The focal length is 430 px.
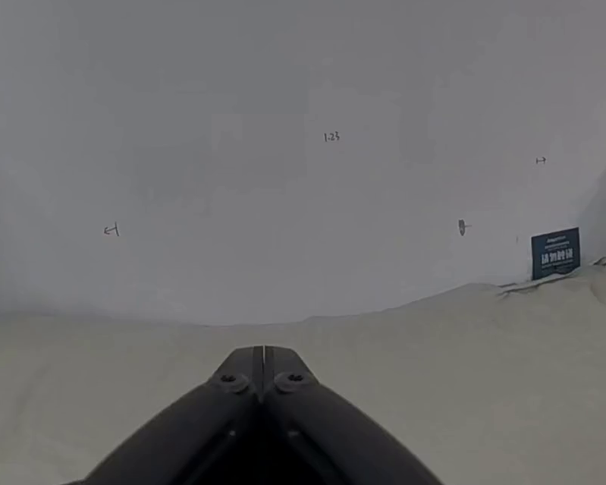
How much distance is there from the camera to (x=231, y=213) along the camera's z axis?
3.748 ft

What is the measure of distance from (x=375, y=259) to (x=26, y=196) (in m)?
1.050

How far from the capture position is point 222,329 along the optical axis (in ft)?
3.551

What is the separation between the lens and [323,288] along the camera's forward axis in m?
1.178

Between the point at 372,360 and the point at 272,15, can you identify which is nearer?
the point at 372,360

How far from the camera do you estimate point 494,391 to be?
0.638 metres

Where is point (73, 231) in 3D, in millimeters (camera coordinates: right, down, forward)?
(-673, -14, 1152)

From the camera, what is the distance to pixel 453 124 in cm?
110.8

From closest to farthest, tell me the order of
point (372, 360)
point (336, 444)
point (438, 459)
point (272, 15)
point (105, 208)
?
point (336, 444), point (438, 459), point (372, 360), point (272, 15), point (105, 208)

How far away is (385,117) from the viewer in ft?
3.615

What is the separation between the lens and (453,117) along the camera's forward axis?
110.4cm

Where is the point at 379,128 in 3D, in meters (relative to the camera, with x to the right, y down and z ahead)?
(0.208, -0.297, 1.107)

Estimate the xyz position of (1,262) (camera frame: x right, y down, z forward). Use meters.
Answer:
(-0.966, 0.105, 1.171)

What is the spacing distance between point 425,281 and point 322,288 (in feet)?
0.945

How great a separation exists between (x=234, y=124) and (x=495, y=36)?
2.600ft

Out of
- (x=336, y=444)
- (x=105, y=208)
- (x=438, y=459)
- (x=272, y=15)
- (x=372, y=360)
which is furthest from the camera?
(x=105, y=208)

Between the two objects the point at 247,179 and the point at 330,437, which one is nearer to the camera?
the point at 330,437

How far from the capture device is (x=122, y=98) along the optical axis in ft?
3.552

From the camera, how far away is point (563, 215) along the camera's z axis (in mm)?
1156

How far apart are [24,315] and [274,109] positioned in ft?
3.244

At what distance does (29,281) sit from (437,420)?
1209mm

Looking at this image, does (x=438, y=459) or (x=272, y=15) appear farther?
(x=272, y=15)

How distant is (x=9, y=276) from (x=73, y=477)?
965mm
